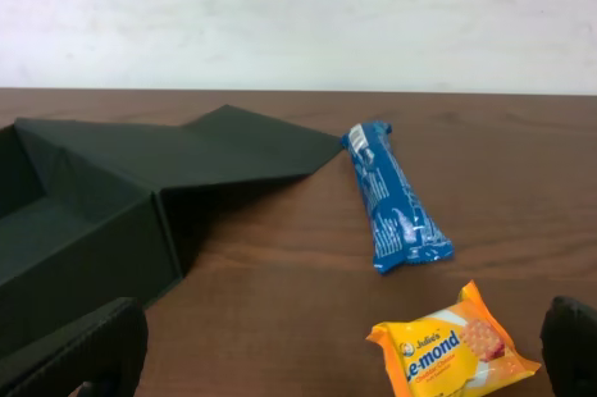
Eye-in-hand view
Question: If this photo were flipped horizontally, would the packet at (411, 242) appear on the right or left side of the gripper?
Answer: left

Question: If horizontal pixel positions are counted from the image's right edge, is the yellow snack pack's value smaller or larger than the gripper's?
Answer: smaller

Question: On which side of the yellow snack pack, right or left as the camera sees it, should a brace go so it doesn't tip when the gripper pulls it sideways?
Answer: left

Question: If the wrist camera were remounted upside down, on which side of the gripper would the packet at (411, 242) show up in its photos, right or left?
Answer: left

